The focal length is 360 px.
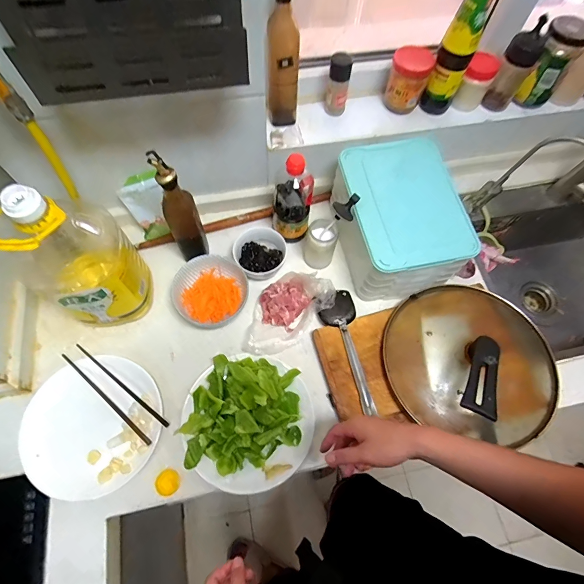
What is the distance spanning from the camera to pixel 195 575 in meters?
1.190

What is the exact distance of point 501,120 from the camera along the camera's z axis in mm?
810

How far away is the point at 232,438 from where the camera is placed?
25.05 inches

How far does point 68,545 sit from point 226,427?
0.318 m

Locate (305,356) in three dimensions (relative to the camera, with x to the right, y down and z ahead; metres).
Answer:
(0.028, 0.135, 0.760)

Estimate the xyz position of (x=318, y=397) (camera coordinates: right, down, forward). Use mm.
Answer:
(52, 210, 730)

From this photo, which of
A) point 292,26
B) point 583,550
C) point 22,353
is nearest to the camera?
point 583,550

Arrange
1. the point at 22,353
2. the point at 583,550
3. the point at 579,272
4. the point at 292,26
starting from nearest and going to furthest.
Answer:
the point at 583,550
the point at 292,26
the point at 22,353
the point at 579,272

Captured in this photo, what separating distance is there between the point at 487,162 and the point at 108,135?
869 millimetres

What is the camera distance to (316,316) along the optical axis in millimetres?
764

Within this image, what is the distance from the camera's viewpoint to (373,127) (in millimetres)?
829

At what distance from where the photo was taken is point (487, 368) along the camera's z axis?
635 mm

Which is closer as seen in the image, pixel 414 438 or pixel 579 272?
pixel 414 438

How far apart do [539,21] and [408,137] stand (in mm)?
302

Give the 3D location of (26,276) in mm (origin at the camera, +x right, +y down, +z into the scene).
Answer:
(-514, -30, 706)

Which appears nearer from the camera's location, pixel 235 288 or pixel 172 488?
pixel 172 488

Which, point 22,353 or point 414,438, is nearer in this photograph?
point 414,438

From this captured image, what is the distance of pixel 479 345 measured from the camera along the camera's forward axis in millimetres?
662

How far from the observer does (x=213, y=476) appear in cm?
64.0

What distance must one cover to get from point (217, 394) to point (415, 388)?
0.366m

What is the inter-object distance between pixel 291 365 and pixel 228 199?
1.352ft

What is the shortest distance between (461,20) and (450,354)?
0.600 meters

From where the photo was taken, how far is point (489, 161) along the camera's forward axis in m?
0.923
